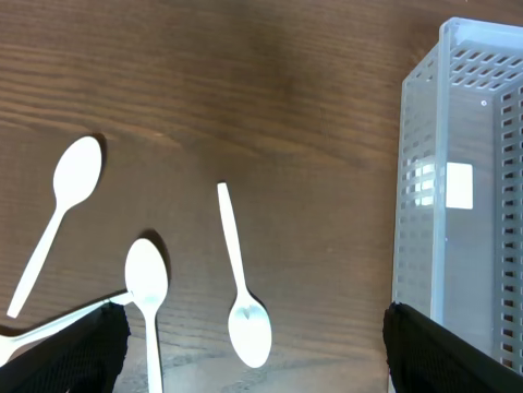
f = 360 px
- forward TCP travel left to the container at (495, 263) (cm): 21.2
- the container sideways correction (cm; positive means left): -24.0
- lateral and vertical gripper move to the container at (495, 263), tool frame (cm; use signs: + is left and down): -24.0, 13.8
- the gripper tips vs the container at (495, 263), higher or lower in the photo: lower
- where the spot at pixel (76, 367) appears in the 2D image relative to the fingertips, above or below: below
